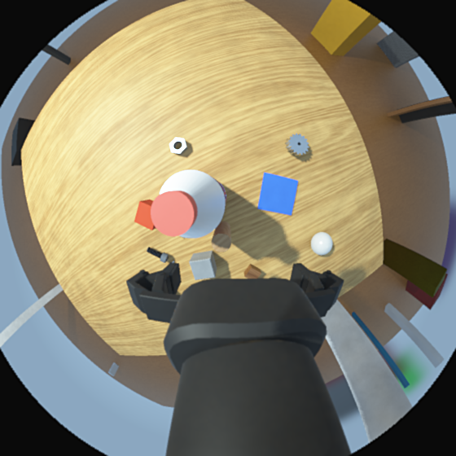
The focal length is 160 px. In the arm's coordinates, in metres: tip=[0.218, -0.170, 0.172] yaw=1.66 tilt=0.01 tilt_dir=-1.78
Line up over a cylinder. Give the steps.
Cylinder: pixel (221, 237)
Going straight down, the gripper lands at: (232, 228)
Gap right in the image: about -0.015 m
Gap up in the image: about 0.008 m (measured in the arm's xy plane; from this camera angle, the point appears below the landing spot)
Image right, in the arm's axes = (cos(yaw), sin(yaw)) = (cos(1.66), sin(1.66)) = (-0.089, 0.996)
Image up, in the arm's axes = (-sin(yaw), cos(yaw)) = (-0.996, -0.089)
Move = gap right * image right + gap up * image up = -0.015 * (-0.089, 0.996) + 0.008 * (-0.996, -0.089) = (-0.007, -0.016) m
New position = tip + move = (0.218, -0.170) + (-0.007, -0.016) = (0.211, -0.186) m
Length of the move = sqrt((-0.007)^2 + (-0.016)^2) = 0.017 m
Lined up already (within 0.02 m)? 0.017 < 0.02, so yes
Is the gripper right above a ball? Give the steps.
Ball: pixel (322, 243)
Going straight down, the gripper lands at: (232, 228)
Gap right in the image: about 0.155 m
Gap up in the image: about -0.014 m
Image right, in the arm's axes = (cos(yaw), sin(yaw)) = (cos(1.66), sin(1.66)) = (-0.089, 0.996)
Image up, in the arm's axes = (-sin(yaw), cos(yaw)) = (-0.996, -0.089)
Move = gap right * image right + gap up * image up = 0.155 * (-0.089, 0.996) + (-0.014) * (-0.996, -0.089) = (0.000, 0.156) m
New position = tip + move = (0.218, -0.170) + (0.000, 0.156) = (0.218, -0.014) m
Length of the move = sqrt(0.000^2 + 0.156^2) = 0.156 m
Lined up (within 0.02 m)? 0.156 >= 0.02, so no
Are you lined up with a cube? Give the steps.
Cube: pixel (203, 265)
Going straight down, the gripper lands at: (232, 228)
Gap right in the image: about -0.047 m
Gap up in the image: about -0.054 m
Image right, in the arm's axes = (cos(yaw), sin(yaw)) = (cos(1.66), sin(1.66)) = (-0.089, 0.996)
Image up, in the arm's axes = (-sin(yaw), cos(yaw)) = (-0.996, -0.089)
Move = gap right * image right + gap up * image up = -0.047 * (-0.089, 0.996) + (-0.054) * (-0.996, -0.089) = (0.058, -0.042) m
New position = tip + move = (0.218, -0.170) + (0.058, -0.042) = (0.276, -0.212) m
Length of the move = sqrt(0.058^2 + (-0.042)^2) = 0.072 m
Lined up (within 0.02 m)? 0.072 >= 0.02, so no
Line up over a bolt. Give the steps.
Bolt: pixel (158, 254)
Going straight down, the gripper lands at: (232, 228)
Gap right in the image: about -0.136 m
Gap up in the image: about -0.049 m
Image right, in the arm's axes = (cos(yaw), sin(yaw)) = (cos(1.66), sin(1.66)) = (-0.089, 0.996)
Image up, in the arm's axes = (-sin(yaw), cos(yaw)) = (-0.996, -0.089)
Move = gap right * image right + gap up * image up = -0.136 * (-0.089, 0.996) + (-0.049) * (-0.996, -0.089) = (0.061, -0.131) m
New position = tip + move = (0.218, -0.170) + (0.061, -0.131) = (0.279, -0.301) m
Length of the move = sqrt(0.061^2 + (-0.131)^2) = 0.145 m
Lined up already (within 0.02 m)? 0.145 >= 0.02, so no
